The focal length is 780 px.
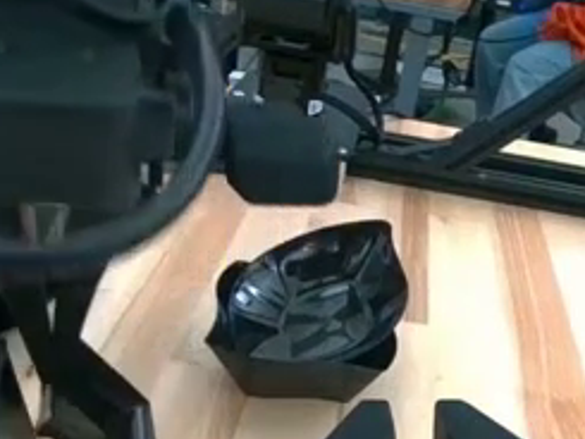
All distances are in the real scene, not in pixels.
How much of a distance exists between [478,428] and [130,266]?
15.71 inches

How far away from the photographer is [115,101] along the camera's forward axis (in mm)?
202

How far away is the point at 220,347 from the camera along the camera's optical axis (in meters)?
0.347

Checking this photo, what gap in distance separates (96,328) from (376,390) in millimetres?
150

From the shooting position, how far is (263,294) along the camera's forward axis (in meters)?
0.376

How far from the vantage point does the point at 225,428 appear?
1.138 feet

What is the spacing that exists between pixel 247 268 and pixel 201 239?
0.439 ft

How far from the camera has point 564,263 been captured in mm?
549

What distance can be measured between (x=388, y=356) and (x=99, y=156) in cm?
19.3

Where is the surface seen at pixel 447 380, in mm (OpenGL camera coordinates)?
(82, -86, -400)

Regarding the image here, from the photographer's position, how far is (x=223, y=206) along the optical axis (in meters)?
0.569

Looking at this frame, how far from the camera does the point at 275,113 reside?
0.920 ft

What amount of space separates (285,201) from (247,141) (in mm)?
27

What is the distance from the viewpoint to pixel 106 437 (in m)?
0.293

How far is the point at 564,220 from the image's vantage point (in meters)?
0.625

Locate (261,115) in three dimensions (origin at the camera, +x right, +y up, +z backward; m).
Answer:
(-0.010, 0.035, -0.277)

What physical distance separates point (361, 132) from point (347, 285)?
30.8 centimetres

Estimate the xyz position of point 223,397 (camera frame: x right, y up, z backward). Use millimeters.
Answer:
(-33, -86, -367)
